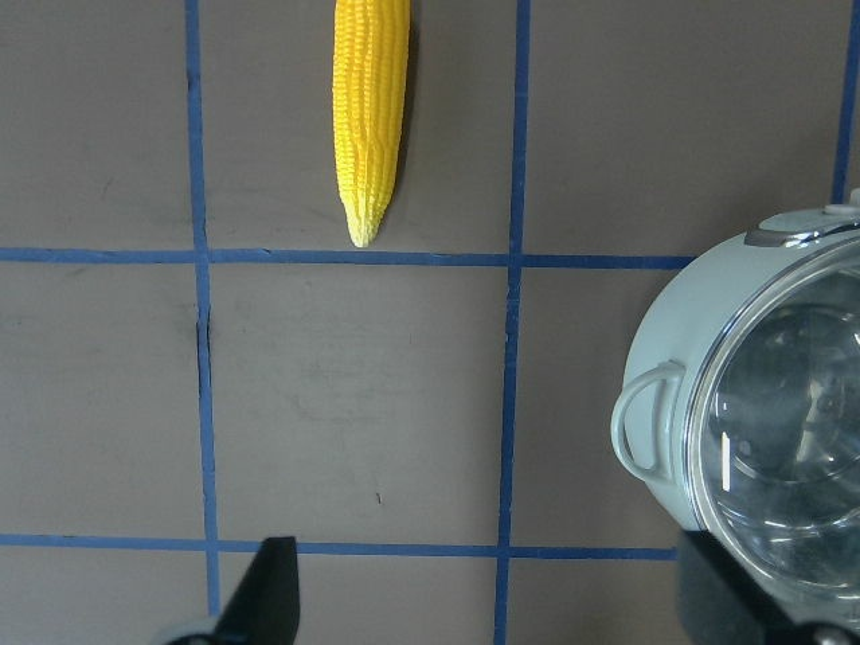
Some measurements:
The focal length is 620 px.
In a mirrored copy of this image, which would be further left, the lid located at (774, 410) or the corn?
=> the lid
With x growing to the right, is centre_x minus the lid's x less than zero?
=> yes
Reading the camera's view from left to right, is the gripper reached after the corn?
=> yes
